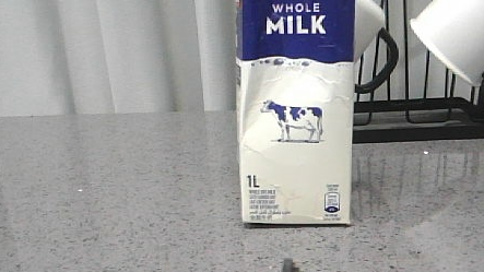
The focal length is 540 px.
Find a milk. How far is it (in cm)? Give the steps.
Position in the image: (295, 0)
Opposite edges: (237, 89), (352, 90)
Apparent size = sqrt((352 - 237)^2 + (90 - 89)^2) = 115 px
Actual size: about 7.1 cm
Depth = focal length * actual size / apparent size = 540 * 7.1 / 115 = 33.3 cm
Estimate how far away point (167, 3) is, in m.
0.68
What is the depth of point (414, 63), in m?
0.65
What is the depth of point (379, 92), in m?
0.66
